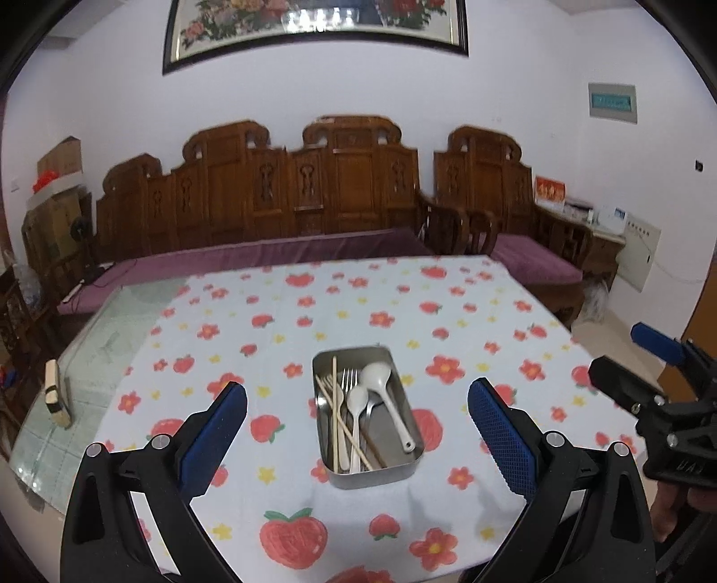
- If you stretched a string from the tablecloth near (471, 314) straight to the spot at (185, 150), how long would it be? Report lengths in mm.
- Approx. 1623 millimeters.
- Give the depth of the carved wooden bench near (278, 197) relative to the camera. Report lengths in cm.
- Approx. 133.0 centimeters.
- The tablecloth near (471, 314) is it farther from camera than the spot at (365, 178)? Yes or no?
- No.
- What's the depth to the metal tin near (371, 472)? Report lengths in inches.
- Approx. 10.4 inches.
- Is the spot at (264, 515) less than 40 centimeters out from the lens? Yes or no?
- Yes.
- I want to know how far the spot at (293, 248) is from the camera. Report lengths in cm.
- Approx. 125.3 centimeters.
